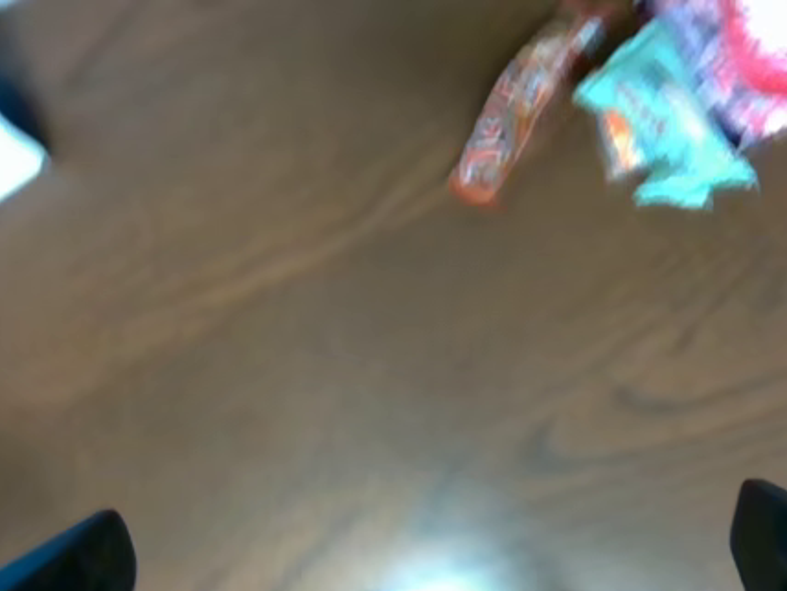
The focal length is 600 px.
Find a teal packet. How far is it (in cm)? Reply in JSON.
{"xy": [642, 85], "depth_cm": 38.1}
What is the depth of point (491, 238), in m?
0.45
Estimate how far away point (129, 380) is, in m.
0.48
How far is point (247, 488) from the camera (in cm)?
45.8
